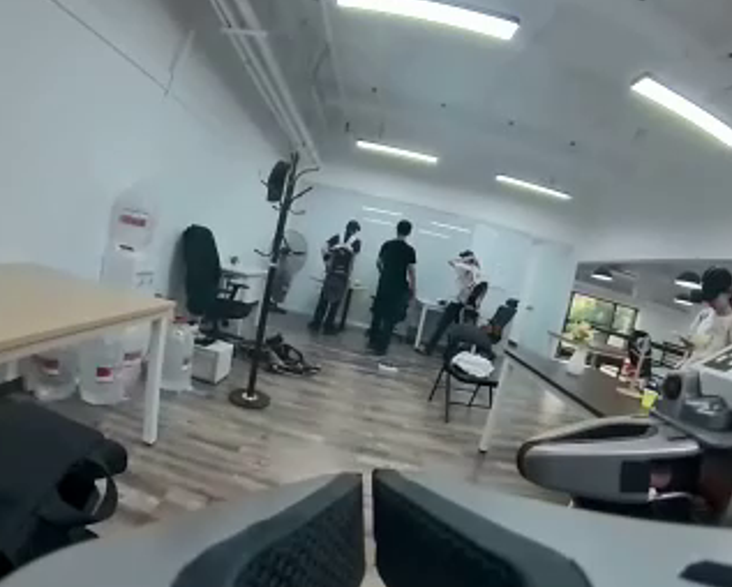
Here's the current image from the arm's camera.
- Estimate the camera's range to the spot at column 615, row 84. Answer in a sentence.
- The distance from the camera to the spot at column 615, row 84 is 3.09 meters.
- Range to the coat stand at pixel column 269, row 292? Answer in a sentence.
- The z-distance from the camera to the coat stand at pixel column 269, row 292 is 2.33 meters.
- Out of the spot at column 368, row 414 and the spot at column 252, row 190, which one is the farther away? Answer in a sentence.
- In this photo, of the spot at column 368, row 414 and the spot at column 252, row 190, the more distant one is the spot at column 252, row 190.
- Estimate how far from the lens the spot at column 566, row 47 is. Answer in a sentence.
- Relative to the camera, the spot at column 566, row 47 sits at a depth of 2.83 meters.
